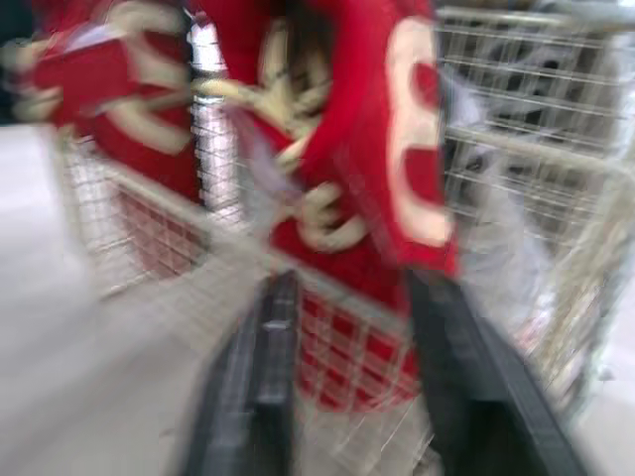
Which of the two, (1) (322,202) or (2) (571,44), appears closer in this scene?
(1) (322,202)

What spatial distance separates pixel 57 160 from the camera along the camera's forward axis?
0.202m

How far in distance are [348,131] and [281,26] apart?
0.039 m

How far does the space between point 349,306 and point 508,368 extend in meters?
0.054

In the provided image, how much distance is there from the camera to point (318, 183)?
9.4cm

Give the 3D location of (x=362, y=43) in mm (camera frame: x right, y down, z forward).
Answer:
(9, -42, 84)

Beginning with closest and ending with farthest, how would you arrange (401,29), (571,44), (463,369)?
(463,369), (401,29), (571,44)

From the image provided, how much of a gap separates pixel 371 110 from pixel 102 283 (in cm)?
24.1

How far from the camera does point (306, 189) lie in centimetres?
10.0

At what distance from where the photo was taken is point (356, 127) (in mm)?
84

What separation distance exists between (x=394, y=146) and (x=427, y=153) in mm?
15

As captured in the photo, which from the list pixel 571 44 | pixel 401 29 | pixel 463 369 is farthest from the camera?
pixel 571 44

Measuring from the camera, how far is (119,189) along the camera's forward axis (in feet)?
0.618

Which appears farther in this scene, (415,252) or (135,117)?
(135,117)

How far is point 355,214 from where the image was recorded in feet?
0.327

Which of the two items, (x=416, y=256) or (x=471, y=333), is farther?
(x=416, y=256)

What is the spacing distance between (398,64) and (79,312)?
23.6cm

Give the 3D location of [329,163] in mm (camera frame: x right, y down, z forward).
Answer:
(2, -17, 88)

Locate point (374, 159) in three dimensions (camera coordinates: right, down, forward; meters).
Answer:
(0.013, -0.018, 0.090)

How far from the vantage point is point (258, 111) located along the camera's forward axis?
0.105 metres

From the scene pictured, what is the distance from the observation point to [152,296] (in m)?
0.254

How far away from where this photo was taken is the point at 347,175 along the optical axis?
0.090 m

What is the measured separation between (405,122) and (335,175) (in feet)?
0.074
